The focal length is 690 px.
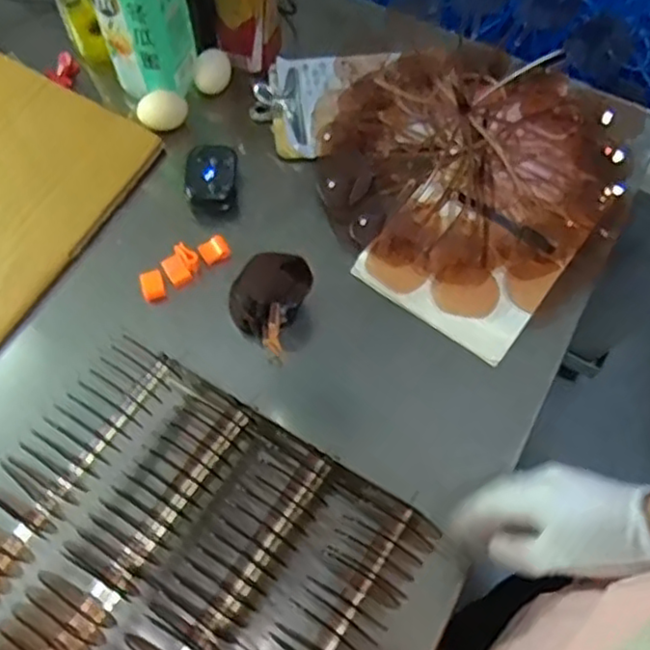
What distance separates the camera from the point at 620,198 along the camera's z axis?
0.79m

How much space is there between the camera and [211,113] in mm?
799

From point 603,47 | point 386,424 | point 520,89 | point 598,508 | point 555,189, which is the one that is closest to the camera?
point 598,508

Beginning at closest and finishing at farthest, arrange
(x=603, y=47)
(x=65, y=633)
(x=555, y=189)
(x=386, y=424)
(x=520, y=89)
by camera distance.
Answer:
(x=65, y=633) → (x=386, y=424) → (x=555, y=189) → (x=520, y=89) → (x=603, y=47)

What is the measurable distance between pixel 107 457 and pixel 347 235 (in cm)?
32.3

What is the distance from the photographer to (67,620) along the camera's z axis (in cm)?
57.0

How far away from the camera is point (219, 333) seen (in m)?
0.68

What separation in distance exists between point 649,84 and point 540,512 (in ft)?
2.48

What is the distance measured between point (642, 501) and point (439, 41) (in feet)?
1.87

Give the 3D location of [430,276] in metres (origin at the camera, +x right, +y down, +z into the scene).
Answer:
(0.104, -0.048, 0.680)

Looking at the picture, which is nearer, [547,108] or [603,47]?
[547,108]

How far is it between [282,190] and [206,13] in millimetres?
217

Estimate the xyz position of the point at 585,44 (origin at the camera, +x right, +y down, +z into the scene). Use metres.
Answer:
(0.345, -0.371, 0.911)

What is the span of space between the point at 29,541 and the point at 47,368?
156 mm

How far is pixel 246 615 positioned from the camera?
57.7cm

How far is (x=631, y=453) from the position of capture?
145.3 centimetres

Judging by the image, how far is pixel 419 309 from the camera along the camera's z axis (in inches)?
26.54

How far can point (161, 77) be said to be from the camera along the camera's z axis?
2.460 feet

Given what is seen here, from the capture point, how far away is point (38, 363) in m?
0.65

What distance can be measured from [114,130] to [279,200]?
0.20 meters

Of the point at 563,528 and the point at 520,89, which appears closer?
the point at 563,528

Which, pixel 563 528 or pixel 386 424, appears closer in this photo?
pixel 563 528

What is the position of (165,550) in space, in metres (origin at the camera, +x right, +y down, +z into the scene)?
(-0.139, 0.195, 0.598)
